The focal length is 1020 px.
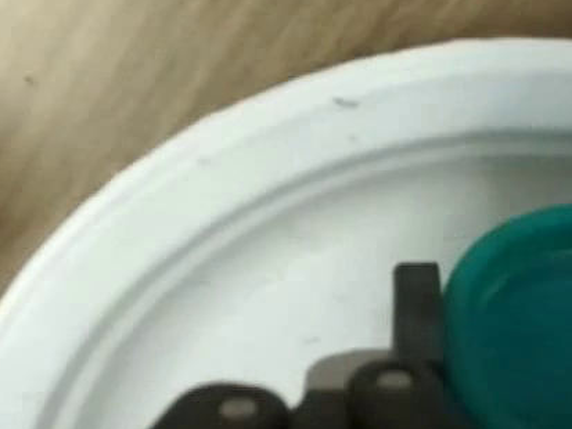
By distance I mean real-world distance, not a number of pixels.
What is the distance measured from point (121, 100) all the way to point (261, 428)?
96 mm

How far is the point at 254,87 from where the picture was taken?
0.192 metres

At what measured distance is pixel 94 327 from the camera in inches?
7.18

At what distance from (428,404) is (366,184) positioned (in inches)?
2.64

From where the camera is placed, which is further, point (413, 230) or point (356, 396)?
point (413, 230)

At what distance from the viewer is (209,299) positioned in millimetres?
192

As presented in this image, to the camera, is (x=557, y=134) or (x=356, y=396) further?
(x=557, y=134)

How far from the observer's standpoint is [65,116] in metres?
0.197

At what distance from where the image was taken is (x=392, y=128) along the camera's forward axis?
0.167 meters

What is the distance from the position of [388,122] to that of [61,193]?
0.229 ft

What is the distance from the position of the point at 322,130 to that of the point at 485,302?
0.039 m

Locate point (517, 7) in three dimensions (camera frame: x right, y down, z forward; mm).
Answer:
(43, -38, 183)

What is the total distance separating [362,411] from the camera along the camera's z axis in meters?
0.119

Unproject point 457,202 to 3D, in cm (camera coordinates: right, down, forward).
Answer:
(3.1, -0.2, 18.3)

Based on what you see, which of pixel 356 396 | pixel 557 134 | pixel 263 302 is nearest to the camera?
pixel 356 396

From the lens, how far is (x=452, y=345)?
146 millimetres

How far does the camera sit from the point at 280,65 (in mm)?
190

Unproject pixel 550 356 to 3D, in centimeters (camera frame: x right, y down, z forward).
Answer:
(4.0, 2.2, 15.1)

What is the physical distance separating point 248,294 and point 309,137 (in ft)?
0.124

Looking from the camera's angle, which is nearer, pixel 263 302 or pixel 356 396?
pixel 356 396

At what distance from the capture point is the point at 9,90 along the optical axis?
19.6 cm

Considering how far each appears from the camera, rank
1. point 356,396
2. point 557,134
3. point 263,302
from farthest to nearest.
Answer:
point 263,302
point 557,134
point 356,396
